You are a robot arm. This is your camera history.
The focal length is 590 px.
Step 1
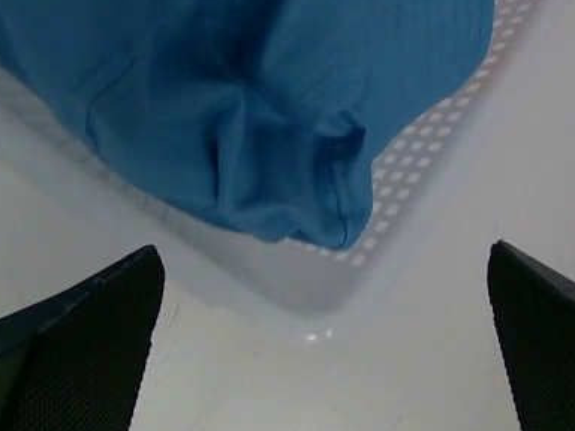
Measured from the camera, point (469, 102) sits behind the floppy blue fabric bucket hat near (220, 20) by 99 mm.
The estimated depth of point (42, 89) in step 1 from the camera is 184 mm.
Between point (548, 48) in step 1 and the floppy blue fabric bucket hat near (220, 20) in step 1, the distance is 334 mm.
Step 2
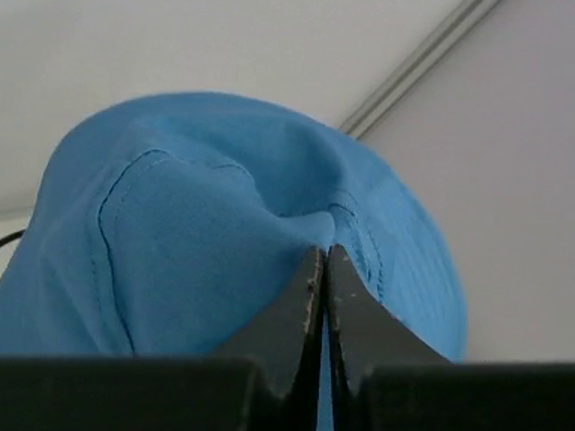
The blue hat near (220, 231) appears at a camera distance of 153 mm.
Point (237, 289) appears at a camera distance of 147 mm.
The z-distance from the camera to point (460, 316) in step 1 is 411 mm.
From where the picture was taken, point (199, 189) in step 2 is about 158 mm away.
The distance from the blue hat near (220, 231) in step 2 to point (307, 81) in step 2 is 575 mm.
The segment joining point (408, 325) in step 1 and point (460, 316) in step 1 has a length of 43 mm.
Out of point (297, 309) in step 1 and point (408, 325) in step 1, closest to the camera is point (297, 309) in step 1.
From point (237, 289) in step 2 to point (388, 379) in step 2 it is 114 mm.
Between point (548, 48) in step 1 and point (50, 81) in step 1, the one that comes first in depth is point (50, 81) in step 1.
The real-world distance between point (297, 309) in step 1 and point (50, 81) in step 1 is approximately 140 mm.
